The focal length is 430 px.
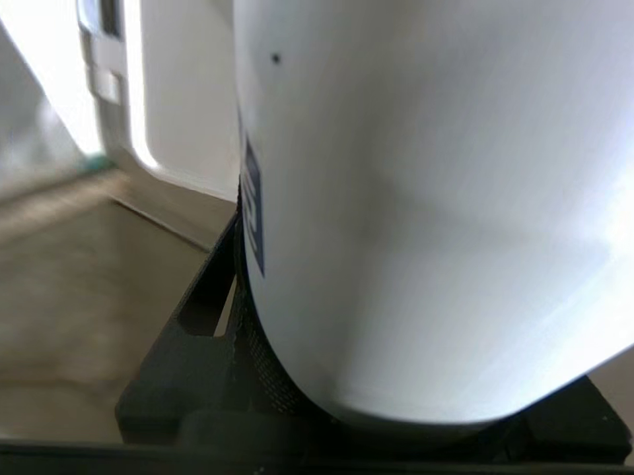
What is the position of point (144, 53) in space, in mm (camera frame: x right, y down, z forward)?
(-108, -116, 263)

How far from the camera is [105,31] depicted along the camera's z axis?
0.848 feet

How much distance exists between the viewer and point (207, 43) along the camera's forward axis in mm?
251

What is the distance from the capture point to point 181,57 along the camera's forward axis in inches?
10.21

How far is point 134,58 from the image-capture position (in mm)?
263

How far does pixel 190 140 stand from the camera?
0.938ft

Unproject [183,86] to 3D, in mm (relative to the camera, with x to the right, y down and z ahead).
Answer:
(-84, -96, 268)

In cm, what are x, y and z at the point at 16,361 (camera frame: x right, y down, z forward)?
(-53.0, 21.9, 73.5)

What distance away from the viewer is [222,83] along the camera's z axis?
26.1 cm

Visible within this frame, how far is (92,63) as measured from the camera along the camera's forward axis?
27.0cm

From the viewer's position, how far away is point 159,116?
11.12 inches

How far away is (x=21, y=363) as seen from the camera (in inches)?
29.02
